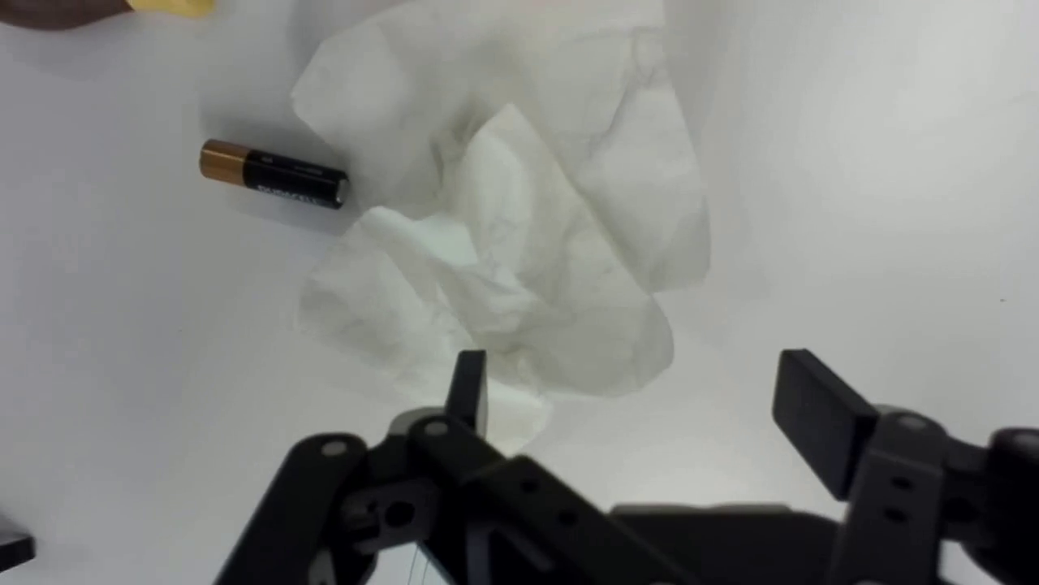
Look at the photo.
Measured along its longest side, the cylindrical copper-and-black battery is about 0.05 m.
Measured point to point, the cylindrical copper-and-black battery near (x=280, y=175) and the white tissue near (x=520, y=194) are 0.08 m apart.
